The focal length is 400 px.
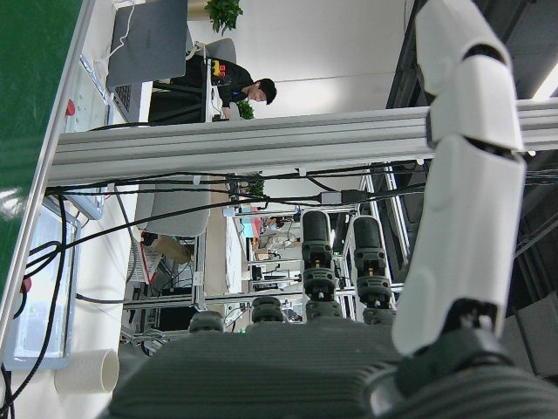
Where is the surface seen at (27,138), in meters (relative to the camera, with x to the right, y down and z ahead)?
(-0.188, -0.055, 0.300)

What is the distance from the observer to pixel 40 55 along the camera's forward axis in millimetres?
325

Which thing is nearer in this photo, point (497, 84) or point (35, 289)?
point (497, 84)

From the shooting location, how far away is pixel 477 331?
68mm

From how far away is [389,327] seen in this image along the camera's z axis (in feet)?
0.337

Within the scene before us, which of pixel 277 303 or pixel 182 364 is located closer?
pixel 182 364

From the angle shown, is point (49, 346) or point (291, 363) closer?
point (291, 363)

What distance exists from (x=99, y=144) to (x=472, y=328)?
0.506 m

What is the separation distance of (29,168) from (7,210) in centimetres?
4.2

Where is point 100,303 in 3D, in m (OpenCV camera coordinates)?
(-0.425, 0.215, 0.958)

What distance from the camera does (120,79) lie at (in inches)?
44.00

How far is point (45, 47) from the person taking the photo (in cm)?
33.4

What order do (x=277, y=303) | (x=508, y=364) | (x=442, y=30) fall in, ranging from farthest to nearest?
(x=277, y=303), (x=442, y=30), (x=508, y=364)

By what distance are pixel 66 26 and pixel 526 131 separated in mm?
509

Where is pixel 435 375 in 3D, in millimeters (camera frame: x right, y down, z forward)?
(26, 28, 68)

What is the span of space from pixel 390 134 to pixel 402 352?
437 millimetres

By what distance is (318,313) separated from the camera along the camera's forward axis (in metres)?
0.201

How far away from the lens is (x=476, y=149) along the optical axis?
0.248 feet

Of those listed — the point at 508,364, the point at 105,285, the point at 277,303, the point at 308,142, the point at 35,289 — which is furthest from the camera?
the point at 105,285

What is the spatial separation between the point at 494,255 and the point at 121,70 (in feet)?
4.041

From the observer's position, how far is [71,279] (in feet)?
2.680

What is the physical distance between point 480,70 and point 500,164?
0.022 metres

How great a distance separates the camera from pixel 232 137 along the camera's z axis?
491 millimetres
